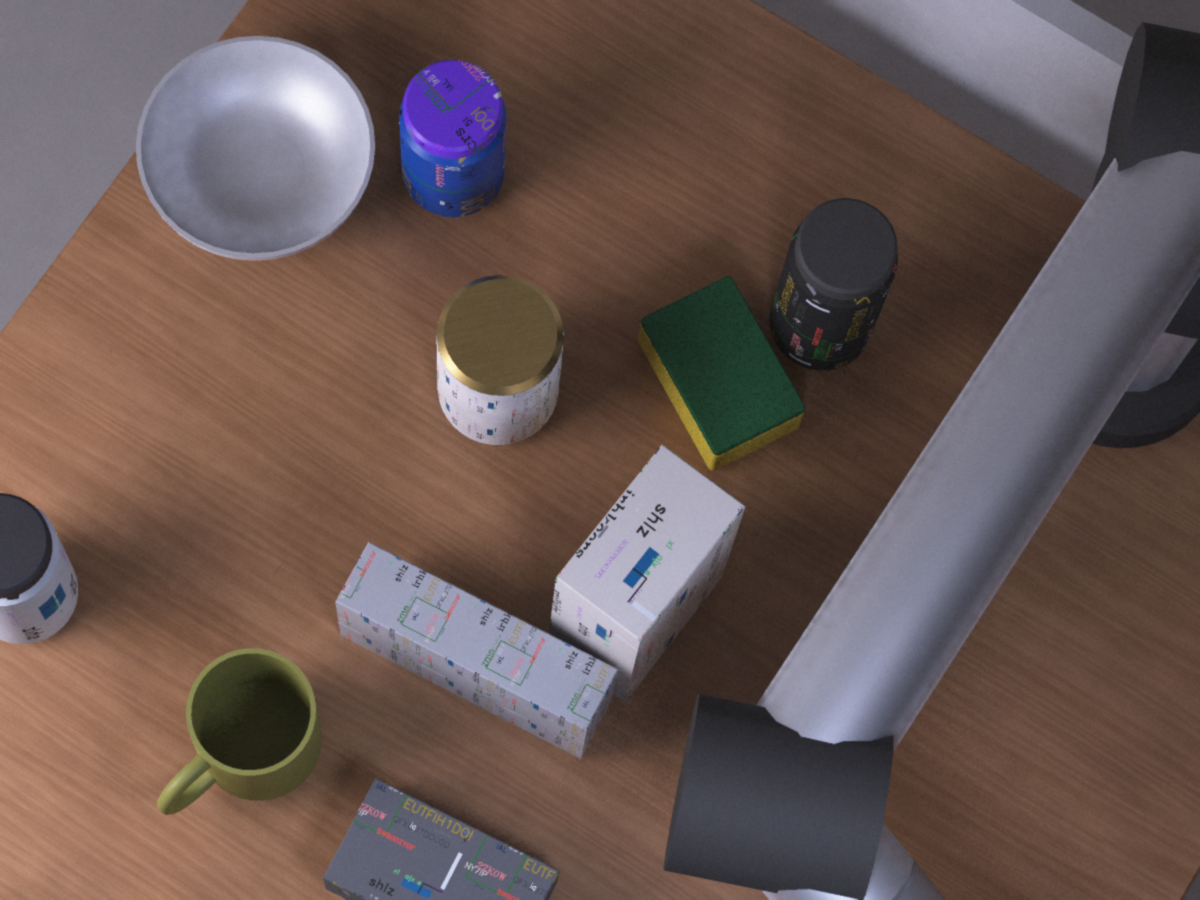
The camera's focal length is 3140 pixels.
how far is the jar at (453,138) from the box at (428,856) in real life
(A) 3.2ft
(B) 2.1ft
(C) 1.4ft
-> (C) 1.4ft
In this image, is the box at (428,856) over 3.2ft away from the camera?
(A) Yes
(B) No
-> (A) Yes
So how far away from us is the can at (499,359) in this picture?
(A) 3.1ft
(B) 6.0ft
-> (B) 6.0ft
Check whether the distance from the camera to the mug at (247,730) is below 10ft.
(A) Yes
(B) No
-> (A) Yes
